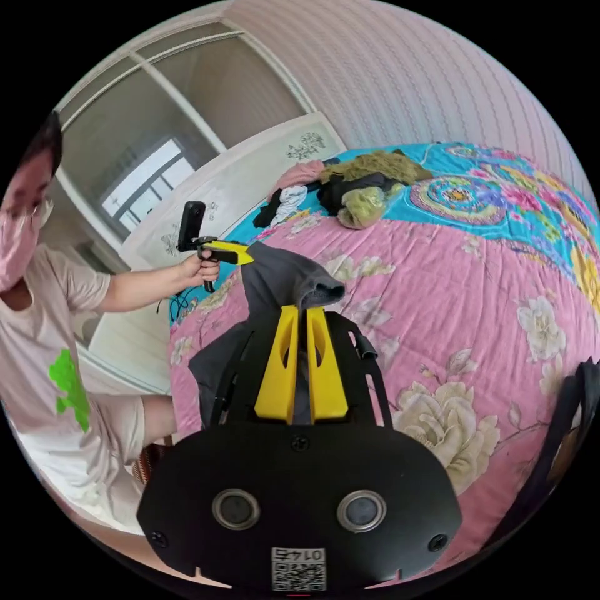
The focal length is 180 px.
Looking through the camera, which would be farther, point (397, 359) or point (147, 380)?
point (147, 380)

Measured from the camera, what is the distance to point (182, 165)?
8.237ft

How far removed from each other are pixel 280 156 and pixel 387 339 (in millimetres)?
1340

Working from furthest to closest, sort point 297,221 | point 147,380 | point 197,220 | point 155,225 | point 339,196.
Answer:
point 147,380, point 155,225, point 297,221, point 339,196, point 197,220

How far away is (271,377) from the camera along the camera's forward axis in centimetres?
7.1

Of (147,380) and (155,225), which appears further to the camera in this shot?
(147,380)

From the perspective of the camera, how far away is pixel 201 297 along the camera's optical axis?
715 millimetres

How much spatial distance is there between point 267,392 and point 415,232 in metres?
0.443

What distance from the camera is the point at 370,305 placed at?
0.300m

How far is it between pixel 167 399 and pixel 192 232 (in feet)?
1.991

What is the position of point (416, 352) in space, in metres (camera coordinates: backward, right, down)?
(-0.217, 0.174, 0.068)

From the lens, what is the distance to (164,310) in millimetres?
1125

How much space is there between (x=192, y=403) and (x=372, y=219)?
26.11 inches

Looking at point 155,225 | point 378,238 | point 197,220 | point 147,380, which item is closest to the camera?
point 197,220

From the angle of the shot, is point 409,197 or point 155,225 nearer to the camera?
point 409,197

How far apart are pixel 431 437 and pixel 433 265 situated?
28.3 centimetres

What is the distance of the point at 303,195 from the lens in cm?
82.3

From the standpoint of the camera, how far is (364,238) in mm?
413

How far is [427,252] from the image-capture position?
29.0 cm

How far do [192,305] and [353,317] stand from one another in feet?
2.303

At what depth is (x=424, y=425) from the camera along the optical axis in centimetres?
15.8

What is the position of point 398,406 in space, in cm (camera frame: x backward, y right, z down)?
(-19.4, 13.8, 13.6)

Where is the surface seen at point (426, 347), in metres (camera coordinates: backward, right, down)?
(-0.212, 0.189, 0.059)
